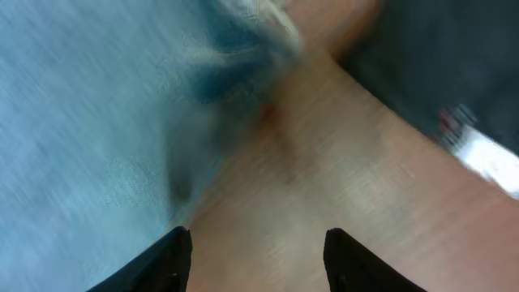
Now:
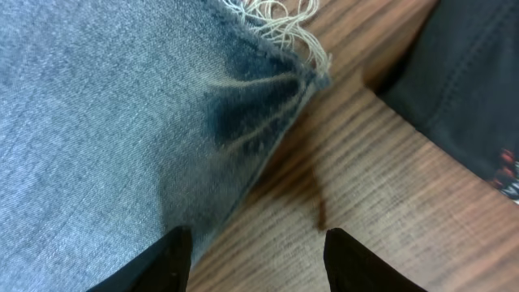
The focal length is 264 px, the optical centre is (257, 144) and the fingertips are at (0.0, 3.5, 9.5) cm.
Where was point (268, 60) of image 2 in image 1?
[245, 34]
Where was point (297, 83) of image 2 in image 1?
[272, 55]
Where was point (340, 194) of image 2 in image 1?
[308, 153]
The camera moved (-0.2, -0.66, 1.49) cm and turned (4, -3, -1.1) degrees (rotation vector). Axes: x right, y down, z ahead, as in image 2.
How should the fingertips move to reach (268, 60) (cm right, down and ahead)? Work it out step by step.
In image 1: (245, 34)
Lens distortion: small
With the camera's turn undone = (245, 34) rotated by (-4, 3, 1.1) degrees = (261, 55)
Shift in x = 261 - 268 = -7 px, too small to triangulate
Depth ≈ 8.9 cm
Right of the camera = (x - centre x) * depth / focal length = (268 - 257) * 8.9 / 264 = 0.4 cm
Down from the camera = (y - centre y) * depth / focal length = (60 - 144) * 8.9 / 264 = -2.8 cm
Offset = (right, down, depth) - fingertips = (0.4, -2.8, 8.9) - (0.0, 3.5, 9.5) = (0.4, -6.3, -0.6) cm
Is that point where the fingertips would close? no
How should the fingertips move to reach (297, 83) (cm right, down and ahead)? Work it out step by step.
In image 1: (272, 55)
Lens distortion: small
With the camera's turn undone = (272, 55) rotated by (-4, 3, 1.1) degrees = (287, 75)
Shift in x = 287 - 297 = -10 px
Pixels from centre = 287 - 257 = 30 px
Depth = (focal length * move right - pixels from centre * move ahead) / shift = (264 * (-0.2) - 30 * 1.49) / (-10) = (-52.8 - 44.7) / (-10) = -97.5 / (-10) = 9.8 cm
Right of the camera = (x - centre x) * depth / focal length = (297 - 257) * 9.8 / 264 = 1.5 cm
Down from the camera = (y - centre y) * depth / focal length = (83 - 144) * 9.8 / 264 = -2.3 cm
Offset = (right, down, depth) - fingertips = (1.5, -2.3, 9.8) - (0.0, 3.5, 9.5) = (1.5, -5.8, 0.3) cm
Is that point where the fingertips would close? no
